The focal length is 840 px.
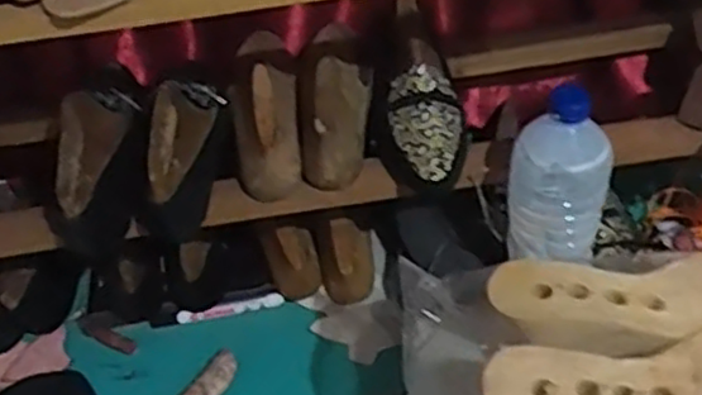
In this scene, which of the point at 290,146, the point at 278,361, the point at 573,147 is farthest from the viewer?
the point at 278,361

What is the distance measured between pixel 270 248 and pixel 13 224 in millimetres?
265

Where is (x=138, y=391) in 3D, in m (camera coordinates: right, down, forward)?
(-0.223, 0.204, 0.894)

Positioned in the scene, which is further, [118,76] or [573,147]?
[118,76]

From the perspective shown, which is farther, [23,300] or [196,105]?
[23,300]

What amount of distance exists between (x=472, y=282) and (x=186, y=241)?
373 mm

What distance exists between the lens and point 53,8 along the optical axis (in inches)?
23.57

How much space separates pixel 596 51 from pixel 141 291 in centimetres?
58.5

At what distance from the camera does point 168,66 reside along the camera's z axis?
3.235 ft

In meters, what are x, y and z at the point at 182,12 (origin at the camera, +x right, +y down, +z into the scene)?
(-0.121, -0.134, 0.610)

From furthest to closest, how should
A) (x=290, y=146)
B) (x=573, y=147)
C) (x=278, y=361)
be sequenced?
1. (x=278, y=361)
2. (x=290, y=146)
3. (x=573, y=147)

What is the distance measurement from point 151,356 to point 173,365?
33mm

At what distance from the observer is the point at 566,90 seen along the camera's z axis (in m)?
0.707

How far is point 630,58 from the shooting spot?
0.983 meters

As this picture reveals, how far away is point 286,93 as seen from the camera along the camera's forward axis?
815mm

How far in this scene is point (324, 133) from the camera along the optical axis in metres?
0.754

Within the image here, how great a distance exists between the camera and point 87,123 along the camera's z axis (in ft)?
2.486

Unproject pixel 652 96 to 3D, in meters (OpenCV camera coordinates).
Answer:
(0.359, -0.120, 1.000)

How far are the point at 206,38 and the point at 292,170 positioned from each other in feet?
0.968

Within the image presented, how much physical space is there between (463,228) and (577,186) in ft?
0.778

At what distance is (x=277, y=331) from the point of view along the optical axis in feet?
3.043

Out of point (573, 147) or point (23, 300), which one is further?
point (23, 300)

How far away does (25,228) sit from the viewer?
2.578 feet
